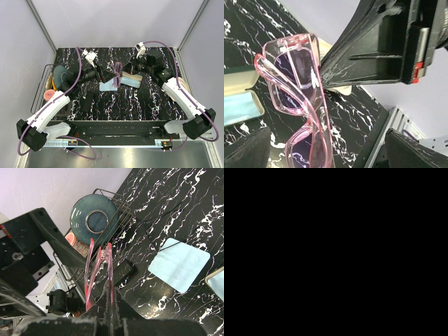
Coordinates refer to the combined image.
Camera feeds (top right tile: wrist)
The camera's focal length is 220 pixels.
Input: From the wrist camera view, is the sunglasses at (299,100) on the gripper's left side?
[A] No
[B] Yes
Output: [B] Yes
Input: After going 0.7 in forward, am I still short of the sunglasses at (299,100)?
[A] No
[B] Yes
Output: [B] Yes
